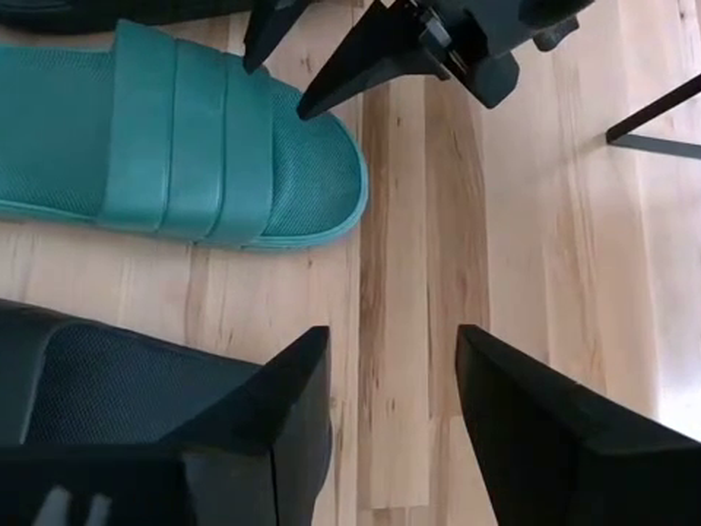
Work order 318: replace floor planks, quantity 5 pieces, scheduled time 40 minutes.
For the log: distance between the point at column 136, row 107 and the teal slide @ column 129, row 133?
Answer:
About 13 mm apart.
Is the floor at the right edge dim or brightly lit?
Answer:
Brightly lit, with glare
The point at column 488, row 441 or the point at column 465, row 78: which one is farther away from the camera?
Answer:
I'd go with the point at column 465, row 78.
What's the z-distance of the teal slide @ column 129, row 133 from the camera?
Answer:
About 203 mm.
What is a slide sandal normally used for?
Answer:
Wearing on the foot
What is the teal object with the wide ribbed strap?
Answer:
A slide sandal
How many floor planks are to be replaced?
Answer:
The work order calls for 5 floor planks to be replaced.
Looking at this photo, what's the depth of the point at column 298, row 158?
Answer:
The depth is 263 mm.
